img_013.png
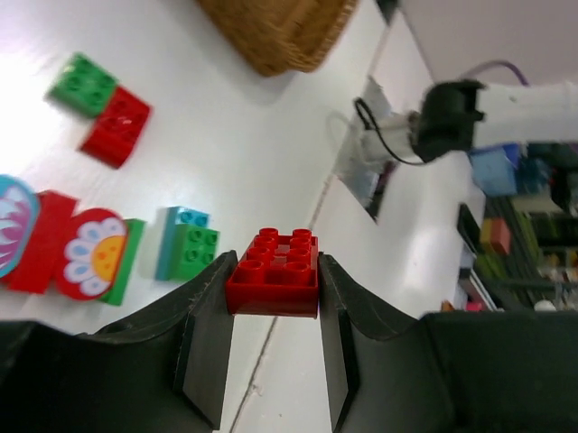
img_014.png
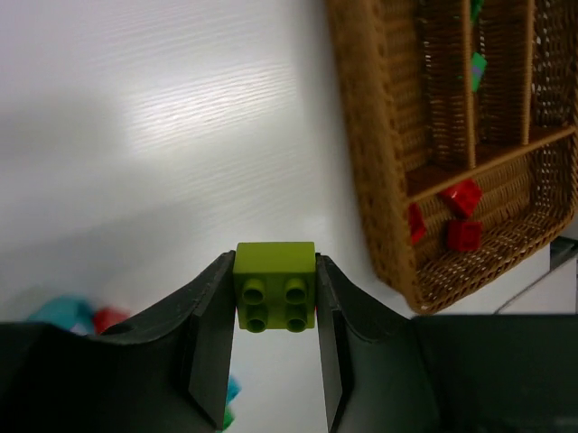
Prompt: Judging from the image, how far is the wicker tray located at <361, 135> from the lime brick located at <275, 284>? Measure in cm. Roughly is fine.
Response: 21 cm.

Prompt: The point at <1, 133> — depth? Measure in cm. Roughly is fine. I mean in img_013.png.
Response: 23 cm.

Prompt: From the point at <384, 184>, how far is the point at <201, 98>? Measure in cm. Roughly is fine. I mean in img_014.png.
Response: 16 cm.

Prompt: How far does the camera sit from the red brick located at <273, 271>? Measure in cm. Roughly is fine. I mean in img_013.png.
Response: 13 cm.

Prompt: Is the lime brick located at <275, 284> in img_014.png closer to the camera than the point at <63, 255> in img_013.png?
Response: Yep.

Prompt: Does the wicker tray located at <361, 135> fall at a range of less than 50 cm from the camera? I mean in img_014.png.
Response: Yep.

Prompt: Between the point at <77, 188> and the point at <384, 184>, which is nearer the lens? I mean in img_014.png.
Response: The point at <77, 188>.

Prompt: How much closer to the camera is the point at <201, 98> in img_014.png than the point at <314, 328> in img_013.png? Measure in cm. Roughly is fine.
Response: 18 cm.

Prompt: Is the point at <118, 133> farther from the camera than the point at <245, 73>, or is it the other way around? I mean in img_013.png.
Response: The point at <245, 73>.

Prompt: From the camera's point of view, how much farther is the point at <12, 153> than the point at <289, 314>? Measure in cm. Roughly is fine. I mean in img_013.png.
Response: 11 cm.

